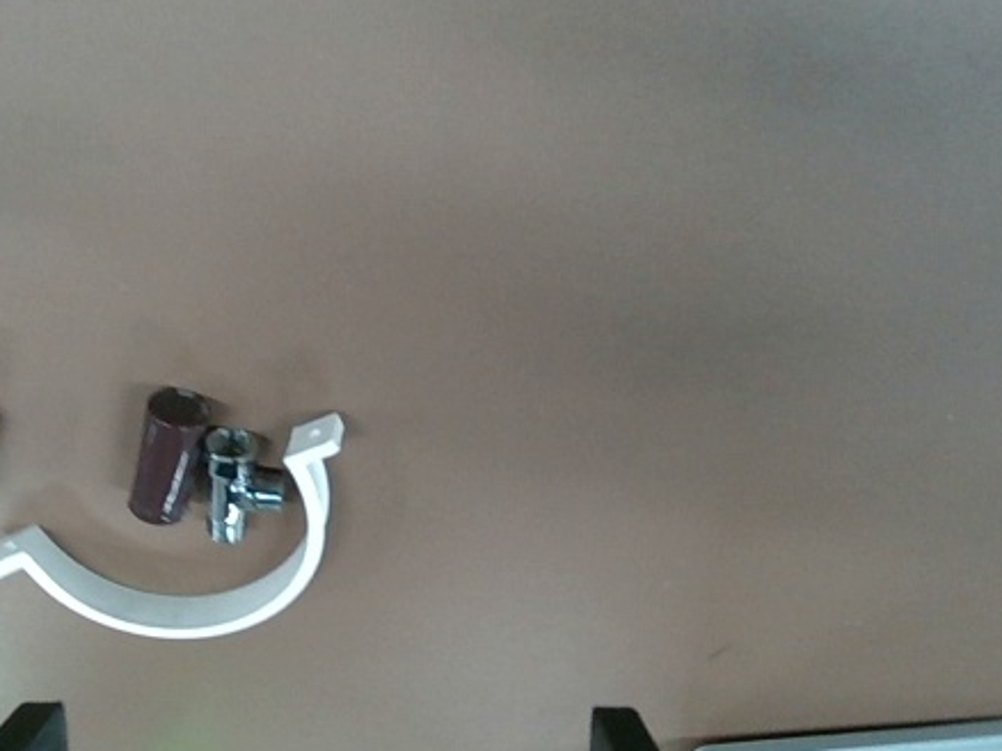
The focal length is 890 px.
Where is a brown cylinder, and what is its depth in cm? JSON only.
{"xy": [177, 420], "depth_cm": 39.5}
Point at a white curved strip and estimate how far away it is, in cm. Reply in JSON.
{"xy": [28, 552], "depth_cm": 44.4}
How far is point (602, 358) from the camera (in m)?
0.403
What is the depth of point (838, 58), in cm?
33.2
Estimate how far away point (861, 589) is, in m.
0.482
